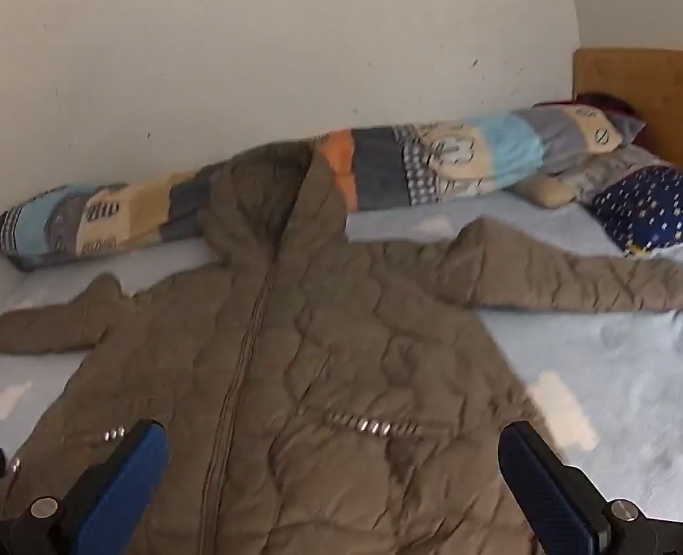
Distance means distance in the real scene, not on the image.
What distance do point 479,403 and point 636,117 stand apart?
3.474ft

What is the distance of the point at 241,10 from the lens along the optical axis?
40.90 inches

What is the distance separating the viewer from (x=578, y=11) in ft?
3.25

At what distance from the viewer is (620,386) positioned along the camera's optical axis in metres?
0.37

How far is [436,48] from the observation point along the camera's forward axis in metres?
1.18

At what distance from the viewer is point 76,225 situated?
2.884 ft

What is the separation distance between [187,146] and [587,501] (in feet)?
4.48

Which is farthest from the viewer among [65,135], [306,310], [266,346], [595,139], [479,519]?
[65,135]

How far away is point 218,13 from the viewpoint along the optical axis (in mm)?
1029

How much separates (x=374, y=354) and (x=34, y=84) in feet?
4.78

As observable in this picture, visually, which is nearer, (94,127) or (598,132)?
(598,132)

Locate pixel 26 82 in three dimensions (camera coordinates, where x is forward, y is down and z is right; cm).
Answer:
(96.1, -72.0, -110.4)

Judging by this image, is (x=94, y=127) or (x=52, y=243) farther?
(x=94, y=127)

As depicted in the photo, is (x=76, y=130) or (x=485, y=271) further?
(x=76, y=130)

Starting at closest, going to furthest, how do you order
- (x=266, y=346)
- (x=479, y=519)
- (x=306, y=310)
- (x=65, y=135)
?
(x=479, y=519) → (x=266, y=346) → (x=306, y=310) → (x=65, y=135)

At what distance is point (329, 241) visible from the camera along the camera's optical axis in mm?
681

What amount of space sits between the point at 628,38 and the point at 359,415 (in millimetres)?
1298

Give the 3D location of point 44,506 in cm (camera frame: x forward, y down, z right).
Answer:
(5.6, 4.7, -6.3)

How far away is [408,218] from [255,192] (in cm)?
35.3

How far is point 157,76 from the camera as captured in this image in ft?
3.54

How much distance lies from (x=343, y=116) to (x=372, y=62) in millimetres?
210

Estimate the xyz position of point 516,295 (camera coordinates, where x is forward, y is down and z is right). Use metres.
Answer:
(0.503, 0.022, 0.236)

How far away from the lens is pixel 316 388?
38.2cm
